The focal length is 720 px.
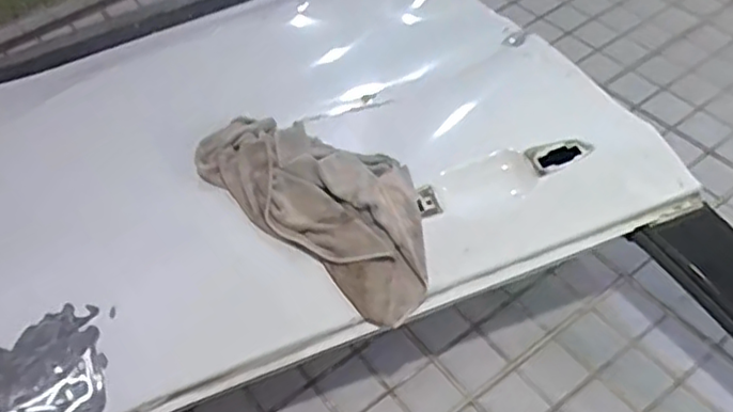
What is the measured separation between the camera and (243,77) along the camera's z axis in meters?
1.515

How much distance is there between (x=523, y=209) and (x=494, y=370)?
0.777 ft

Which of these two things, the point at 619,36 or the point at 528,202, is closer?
the point at 528,202

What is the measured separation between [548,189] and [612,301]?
240 millimetres

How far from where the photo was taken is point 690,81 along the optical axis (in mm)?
1414

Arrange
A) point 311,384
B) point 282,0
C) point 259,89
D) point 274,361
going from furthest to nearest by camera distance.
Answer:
point 259,89, point 282,0, point 311,384, point 274,361

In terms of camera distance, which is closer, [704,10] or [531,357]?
[531,357]

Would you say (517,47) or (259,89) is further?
(259,89)

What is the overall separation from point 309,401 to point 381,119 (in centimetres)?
43.2

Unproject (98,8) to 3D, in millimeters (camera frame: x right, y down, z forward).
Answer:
(-687, -509, 1856)

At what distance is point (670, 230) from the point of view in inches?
36.97

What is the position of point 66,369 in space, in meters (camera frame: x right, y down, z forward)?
(-0.364, 0.199, 0.878)

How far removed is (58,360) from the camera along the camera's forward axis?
0.872 m

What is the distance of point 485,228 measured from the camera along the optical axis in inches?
36.15

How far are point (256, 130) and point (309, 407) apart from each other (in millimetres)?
394

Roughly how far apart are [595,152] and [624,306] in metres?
0.251

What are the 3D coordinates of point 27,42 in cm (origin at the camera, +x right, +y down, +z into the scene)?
(-77.0, -37.2, 164.2)

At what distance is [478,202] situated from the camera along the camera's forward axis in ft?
3.049

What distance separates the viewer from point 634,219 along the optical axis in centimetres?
93.3

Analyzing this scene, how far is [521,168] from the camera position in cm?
94.4

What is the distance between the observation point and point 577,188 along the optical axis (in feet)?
3.082

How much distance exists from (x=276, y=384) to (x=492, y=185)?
402 mm

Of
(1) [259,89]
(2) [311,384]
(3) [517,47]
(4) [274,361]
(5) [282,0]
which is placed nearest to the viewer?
(4) [274,361]
